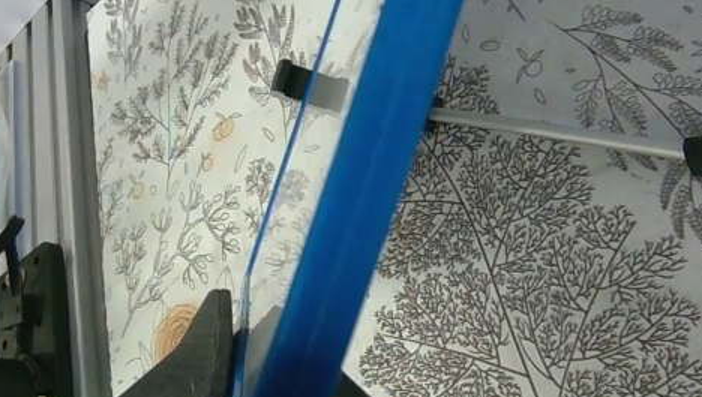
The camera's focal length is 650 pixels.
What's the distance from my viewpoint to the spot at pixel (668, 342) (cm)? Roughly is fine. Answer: about 19 cm
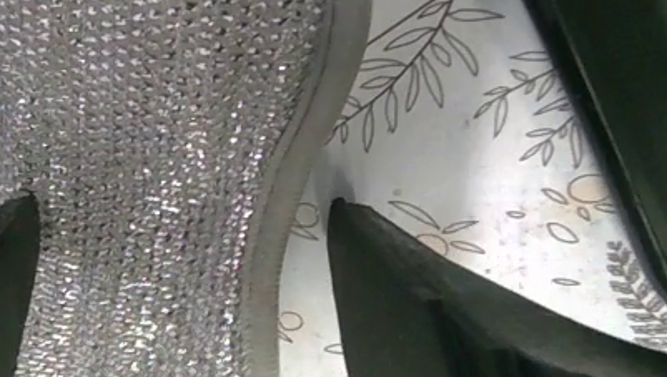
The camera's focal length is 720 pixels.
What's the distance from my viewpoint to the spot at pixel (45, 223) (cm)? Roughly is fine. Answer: about 15 cm
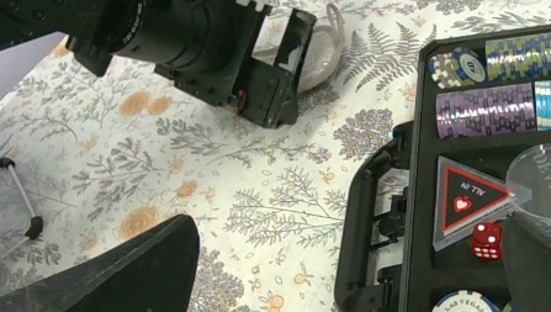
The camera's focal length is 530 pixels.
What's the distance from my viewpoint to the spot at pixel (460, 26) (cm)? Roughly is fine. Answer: about 52 cm
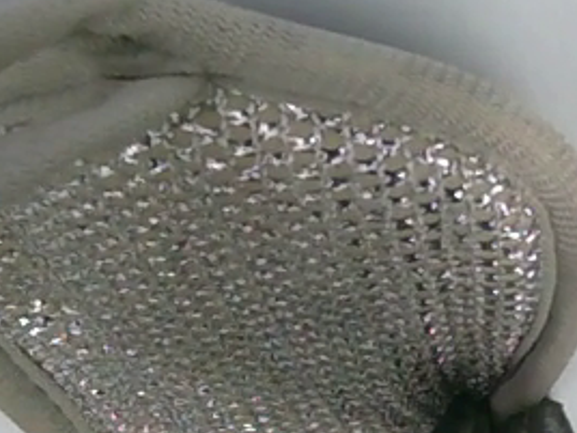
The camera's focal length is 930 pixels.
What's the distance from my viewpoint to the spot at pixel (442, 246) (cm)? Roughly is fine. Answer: about 12 cm
